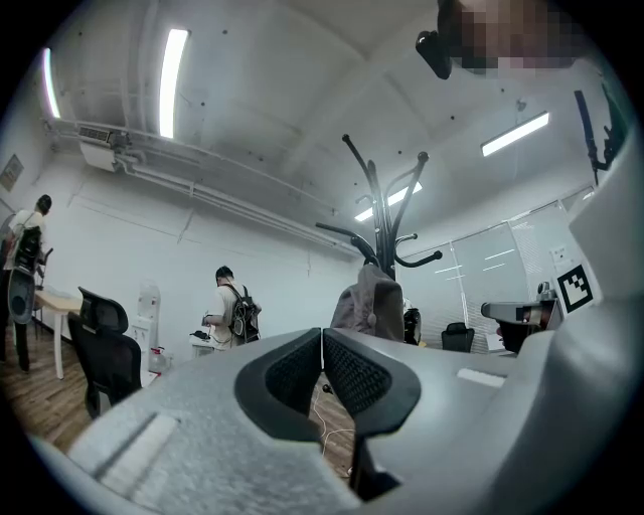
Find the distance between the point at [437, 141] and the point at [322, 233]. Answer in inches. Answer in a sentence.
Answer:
Taking depth into account, the point at [437, 141] and the point at [322, 233] are 111.2 in apart.
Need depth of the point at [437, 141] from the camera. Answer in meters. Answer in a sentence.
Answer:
The camera sees the point at [437, 141] at a depth of 1.866 m.
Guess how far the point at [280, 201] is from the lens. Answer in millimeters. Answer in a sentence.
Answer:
The estimated depth of the point at [280, 201] from the camera is 3032 mm.
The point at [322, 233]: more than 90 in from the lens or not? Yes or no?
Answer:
Yes.
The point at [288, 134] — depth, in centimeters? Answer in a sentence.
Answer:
The point at [288, 134] has a depth from the camera of 212.7 cm.
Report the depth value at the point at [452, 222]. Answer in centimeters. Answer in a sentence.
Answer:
Seen from the camera, the point at [452, 222] lies at a depth of 245.2 cm.
